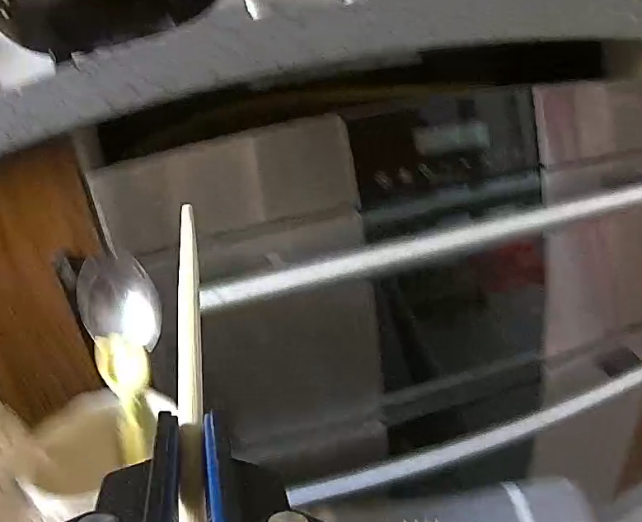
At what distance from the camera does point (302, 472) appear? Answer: Around 468mm
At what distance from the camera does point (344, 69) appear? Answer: Around 472mm
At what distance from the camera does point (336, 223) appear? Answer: Around 403mm
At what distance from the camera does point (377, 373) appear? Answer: Around 458mm
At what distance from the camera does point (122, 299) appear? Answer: Around 223mm
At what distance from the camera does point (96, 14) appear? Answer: Around 475mm
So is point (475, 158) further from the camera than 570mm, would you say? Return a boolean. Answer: False
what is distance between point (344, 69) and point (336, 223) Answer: Around 171mm
